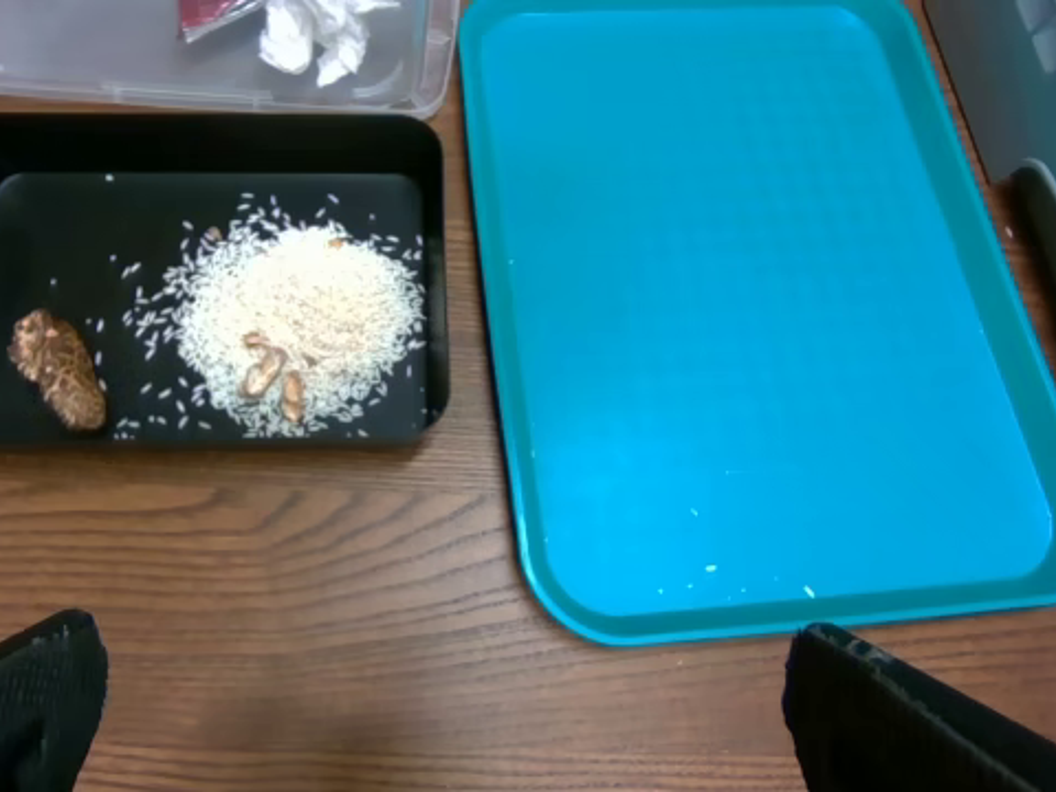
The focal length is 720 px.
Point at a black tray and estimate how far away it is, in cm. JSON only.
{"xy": [58, 190], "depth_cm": 41.0}
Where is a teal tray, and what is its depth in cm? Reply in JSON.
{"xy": [795, 463], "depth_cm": 38.1}
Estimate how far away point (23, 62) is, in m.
0.422
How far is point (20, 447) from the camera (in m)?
0.353
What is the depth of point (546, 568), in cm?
35.2
